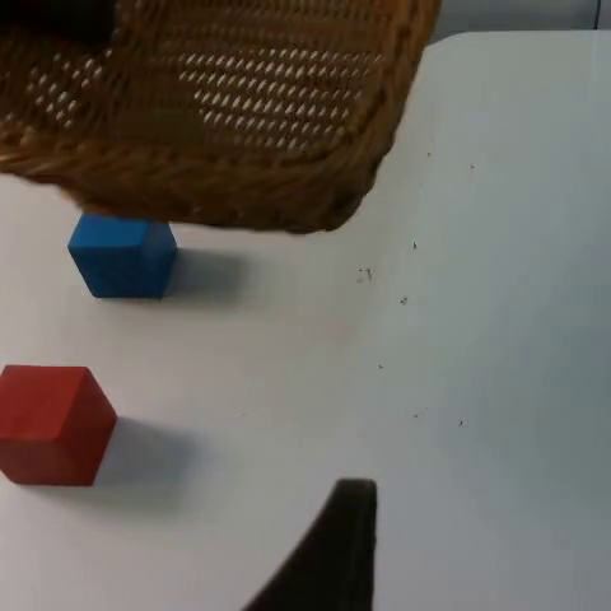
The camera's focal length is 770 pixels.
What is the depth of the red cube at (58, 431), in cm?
44.4
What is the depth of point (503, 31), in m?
0.787
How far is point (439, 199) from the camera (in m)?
0.594
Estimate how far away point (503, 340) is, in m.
0.498
